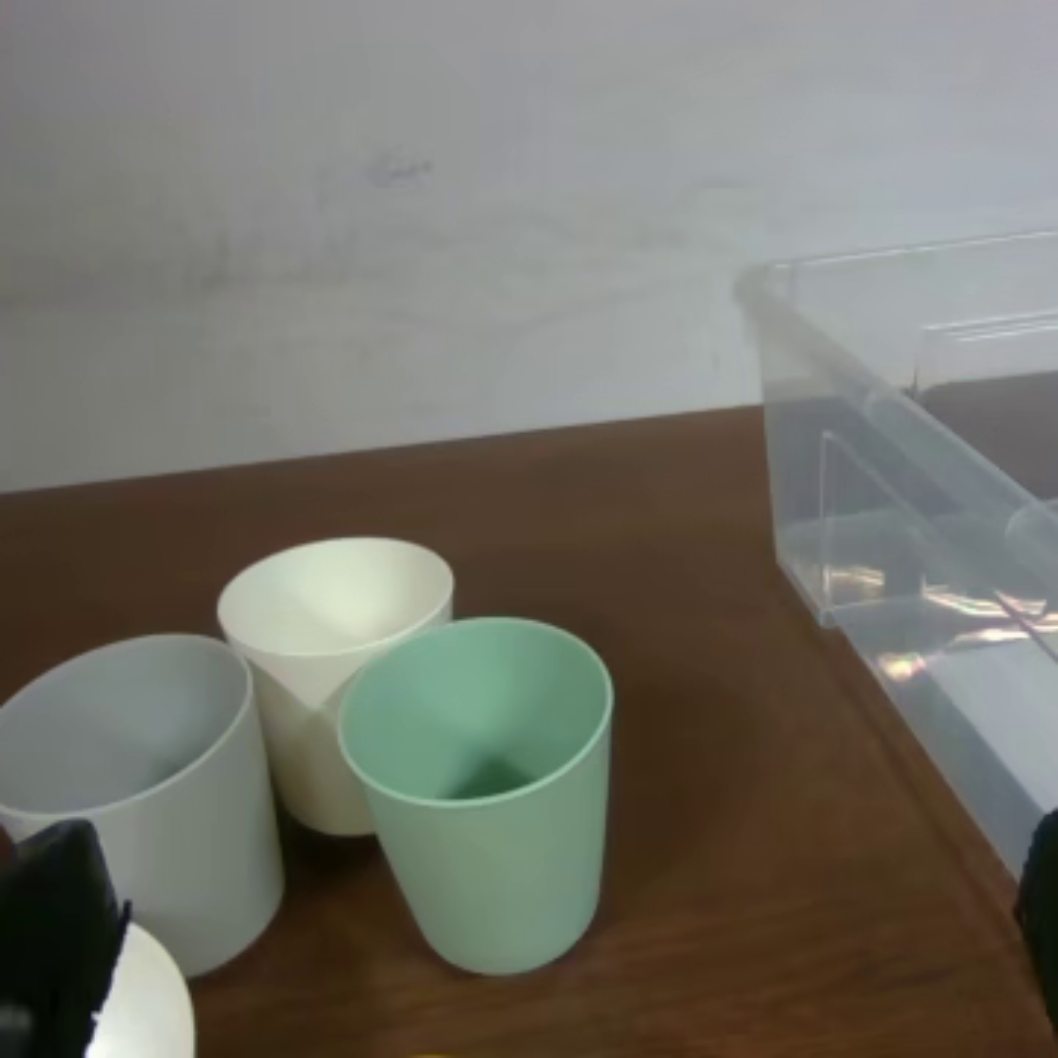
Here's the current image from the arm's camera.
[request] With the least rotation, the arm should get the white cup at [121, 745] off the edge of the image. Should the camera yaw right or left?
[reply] right
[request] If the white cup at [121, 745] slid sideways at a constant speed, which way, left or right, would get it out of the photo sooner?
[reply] left
